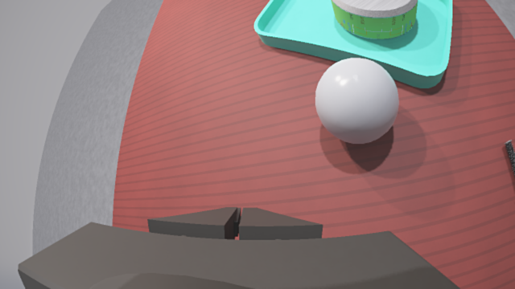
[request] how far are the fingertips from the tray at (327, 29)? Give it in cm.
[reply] 18.6 centimetres
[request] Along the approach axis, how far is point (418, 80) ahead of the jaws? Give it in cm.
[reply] 1.4 centimetres
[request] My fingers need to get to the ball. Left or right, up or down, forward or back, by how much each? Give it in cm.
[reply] 6.3 centimetres to the right, 6.7 centimetres up, 1.5 centimetres back
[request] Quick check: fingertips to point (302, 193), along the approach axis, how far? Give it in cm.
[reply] 3.2 centimetres
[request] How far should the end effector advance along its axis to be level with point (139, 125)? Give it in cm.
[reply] 14.8 centimetres
